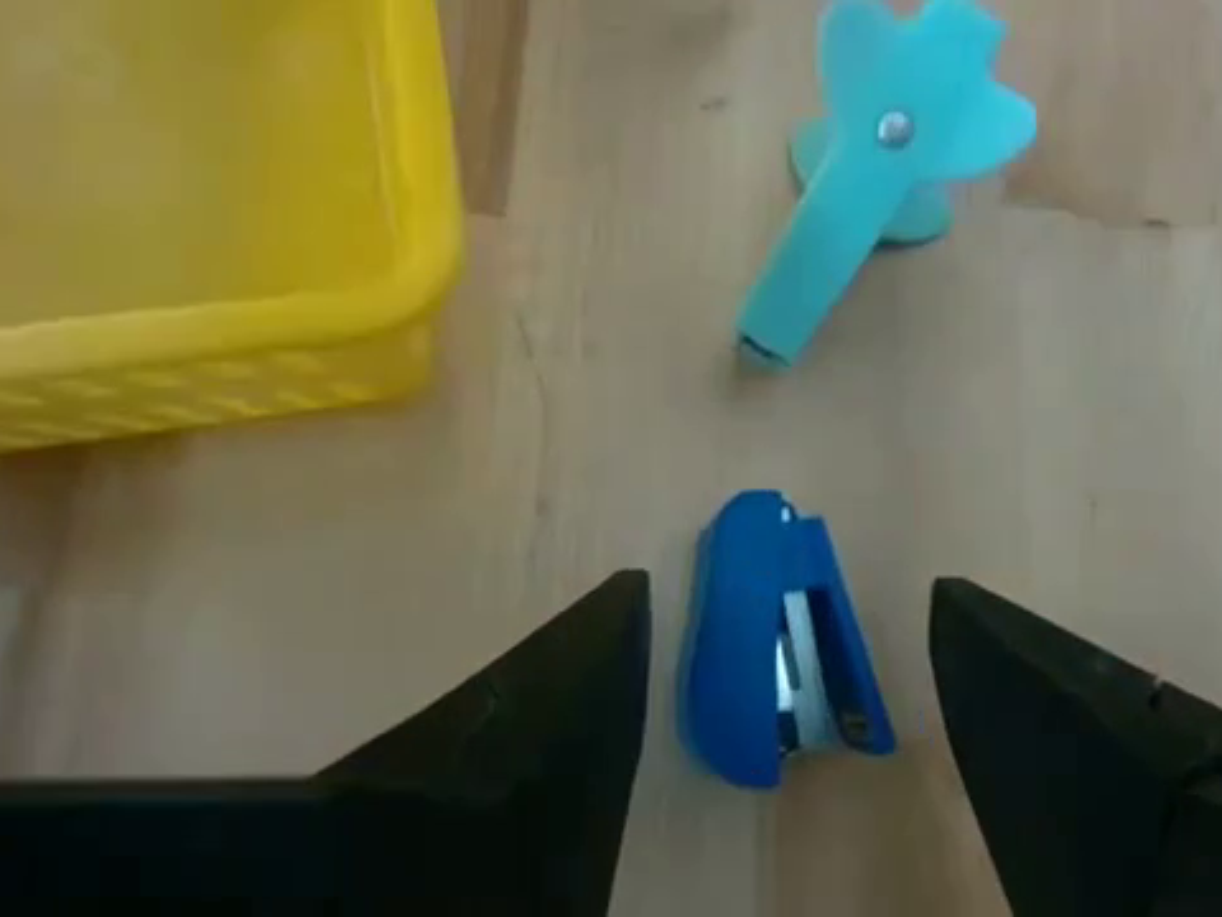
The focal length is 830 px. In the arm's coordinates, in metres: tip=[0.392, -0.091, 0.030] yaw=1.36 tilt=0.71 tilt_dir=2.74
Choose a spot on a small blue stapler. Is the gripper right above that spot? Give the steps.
Small blue stapler: at (777, 635)
Going straight down, the gripper lands at: (788, 612)
Gap right in the picture ≈ -0.001 m
Gap up in the picture ≈ -0.003 m
Picture right, in the arm's axes = (cos(yaw), sin(yaw)) = (cos(1.36), sin(1.36)) = (0.209, 0.978)
Picture up, in the arm's axes = (-sin(yaw), cos(yaw)) = (-0.978, 0.209)
Move = gap right × picture right + gap up × picture up = -0.001 × (0.209, 0.978) + (-0.003) × (-0.978, 0.209) = (0.003, -0.002) m
New position = tip + move = (0.392, -0.091) + (0.003, -0.002) = (0.395, -0.093) m
Length of the move = √(0.003² + (-0.002)²) = 0.004 m
Lined up (within 0.02 m)? 0.004 < 0.02, so yes
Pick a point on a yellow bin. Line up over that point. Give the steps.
Yellow bin: at (151, 230)
Going straight down, the gripper lands at: (788, 612)
Gap right in the picture ≈ -0.097 m
Gap up in the picture ≈ 0.058 m
Picture right, in the arm's axes = (cos(yaw), sin(yaw)) = (cos(1.36), sin(1.36)) = (0.209, 0.978)
Picture up, in the arm's axes = (-sin(yaw), cos(yaw)) = (-0.978, 0.209)
Move = gap right × picture right + gap up × picture up = -0.097 × (0.209, 0.978) + 0.058 × (-0.978, 0.209) = (-0.077, -0.083) m
New position = tip + move = (0.392, -0.091) + (-0.077, -0.083) = (0.315, -0.174) m
Length of the move = √((-0.077)² + (-0.083)²) = 0.113 m
Lined up before the move (within 0.02 m)? 0.113 ≥ 0.02, so no
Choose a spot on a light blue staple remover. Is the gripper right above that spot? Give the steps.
Light blue staple remover: at (879, 156)
Going straight down, the gripper lands at: (788, 612)
Gap right in the picture ≈ 0.009 m
Gap up in the picture ≈ 0.058 m
Picture right, in the arm's axes = (cos(yaw), sin(yaw)) = (cos(1.36), sin(1.36)) = (0.209, 0.978)
Picture up, in the arm's axes = (-sin(yaw), cos(yaw)) = (-0.978, 0.209)
Move = gap right × picture right + gap up × picture up = 0.009 × (0.209, 0.978) + 0.058 × (-0.978, 0.209) = (-0.055, 0.021) m
New position = tip + move = (0.392, -0.091) + (-0.055, 0.021) = (0.337, -0.070) m
Length of the move = √((-0.055)² + 0.021²) = 0.059 m
Lined up (within 0.02 m)? 0.059 ≥ 0.02, so no
